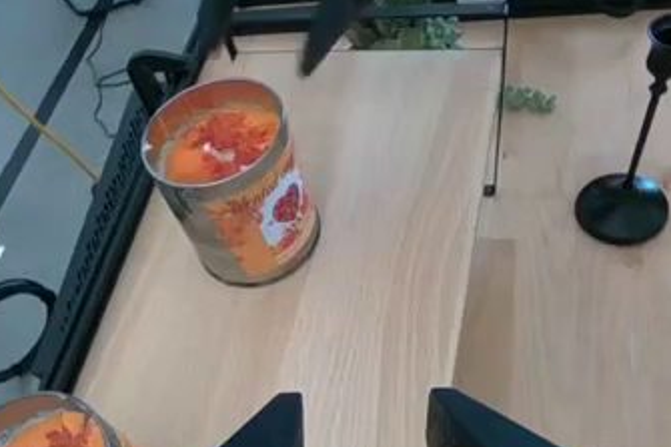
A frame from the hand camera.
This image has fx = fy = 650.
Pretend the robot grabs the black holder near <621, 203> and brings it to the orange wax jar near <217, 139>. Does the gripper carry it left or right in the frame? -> left
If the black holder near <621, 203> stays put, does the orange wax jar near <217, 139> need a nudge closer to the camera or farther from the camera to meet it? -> farther
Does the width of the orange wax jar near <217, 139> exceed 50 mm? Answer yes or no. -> yes
